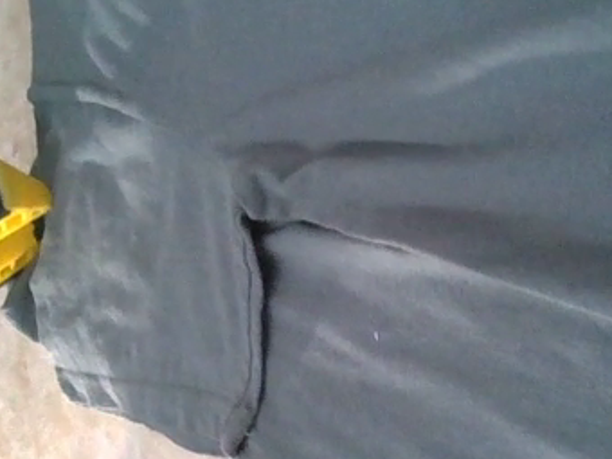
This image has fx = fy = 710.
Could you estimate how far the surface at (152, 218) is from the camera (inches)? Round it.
14 inches

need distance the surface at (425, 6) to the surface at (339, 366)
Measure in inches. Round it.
5 inches

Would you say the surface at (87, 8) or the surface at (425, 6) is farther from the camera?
The surface at (87, 8)

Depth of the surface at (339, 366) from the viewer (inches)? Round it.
10 inches

